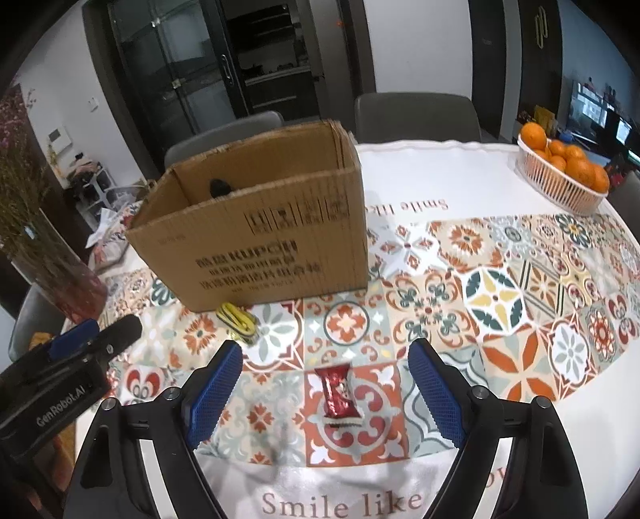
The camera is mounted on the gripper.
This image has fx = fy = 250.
the surface at (362, 193) z distance from camera: 7.3 inches
farther of the surface at (405, 361) and the surface at (344, 67): The surface at (344, 67)
which nearer the surface at (475, 345) vs the surface at (368, 179): The surface at (475, 345)
depth of the surface at (279, 177): 12.4 inches
viewer distance to the surface at (291, 369): 9.1 inches
direct distance the surface at (475, 345)–the surface at (405, 361): 3.1 inches
real distance the surface at (291, 369) to the surface at (344, 67): 61.3 inches
